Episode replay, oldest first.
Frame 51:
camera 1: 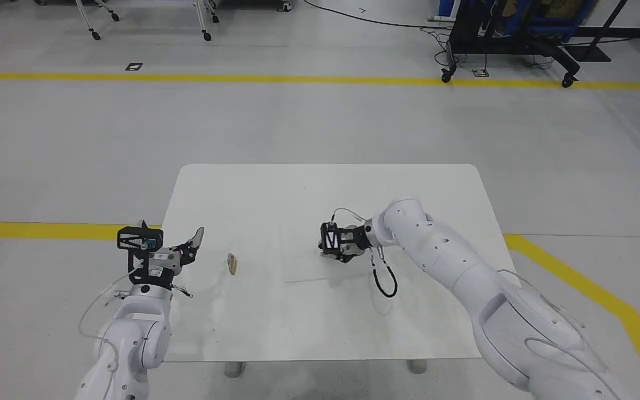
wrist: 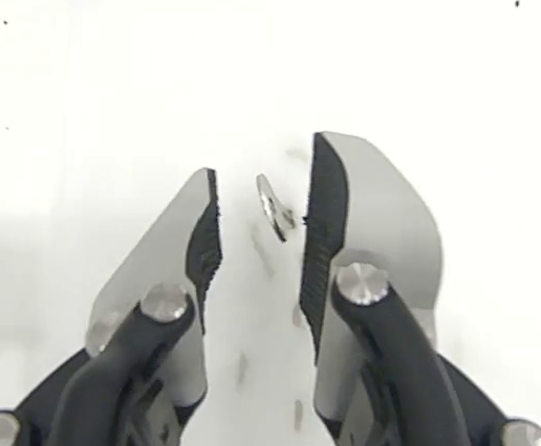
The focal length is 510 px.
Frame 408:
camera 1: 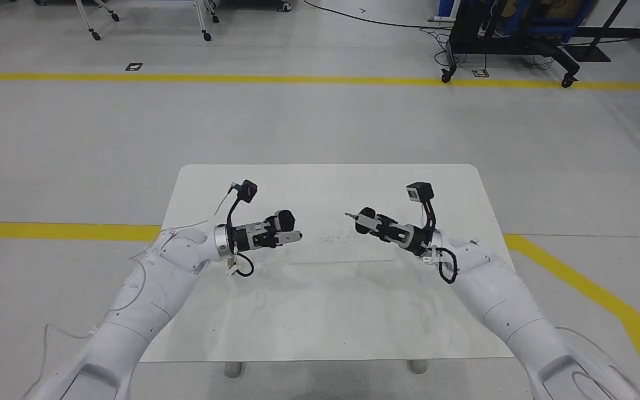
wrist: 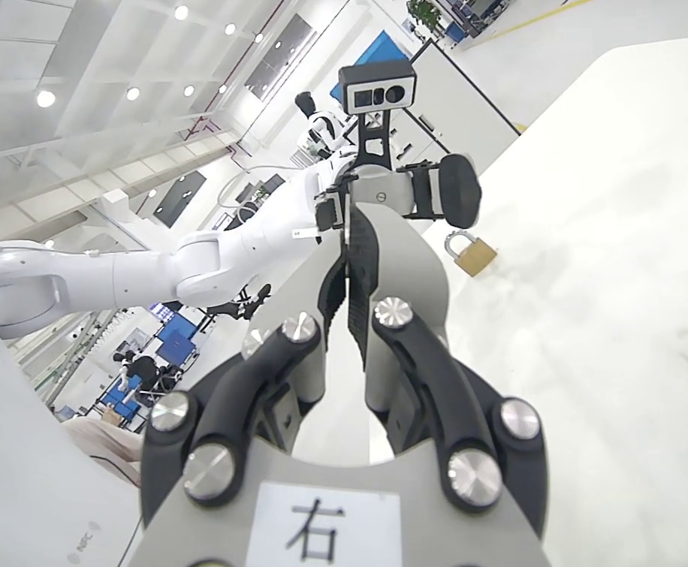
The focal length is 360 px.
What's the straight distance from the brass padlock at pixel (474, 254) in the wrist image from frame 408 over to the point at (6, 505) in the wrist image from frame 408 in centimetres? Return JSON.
{"estimate_cm": 55.4}

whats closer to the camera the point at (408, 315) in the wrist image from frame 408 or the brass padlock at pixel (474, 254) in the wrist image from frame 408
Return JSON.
{"estimate": "point at (408, 315) in the wrist image from frame 408"}

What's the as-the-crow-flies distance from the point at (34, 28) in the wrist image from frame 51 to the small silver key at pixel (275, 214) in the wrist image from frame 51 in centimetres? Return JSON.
{"estimate_cm": 10.3}

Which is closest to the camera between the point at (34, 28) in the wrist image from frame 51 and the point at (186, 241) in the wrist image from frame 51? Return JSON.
{"estimate": "point at (186, 241) in the wrist image from frame 51"}

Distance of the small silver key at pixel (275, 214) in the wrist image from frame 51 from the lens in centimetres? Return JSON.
{"estimate_cm": 16.2}

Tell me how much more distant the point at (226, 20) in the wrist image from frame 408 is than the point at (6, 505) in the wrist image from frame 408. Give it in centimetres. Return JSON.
{"estimate_cm": 453.4}

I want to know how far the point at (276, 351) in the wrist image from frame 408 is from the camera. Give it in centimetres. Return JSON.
{"estimate_cm": 8.1}

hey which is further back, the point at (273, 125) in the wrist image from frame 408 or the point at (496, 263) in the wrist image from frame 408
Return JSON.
{"estimate": "point at (273, 125) in the wrist image from frame 408"}

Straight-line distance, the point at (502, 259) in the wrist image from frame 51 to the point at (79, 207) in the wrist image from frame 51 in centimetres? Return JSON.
{"estimate_cm": 13.9}

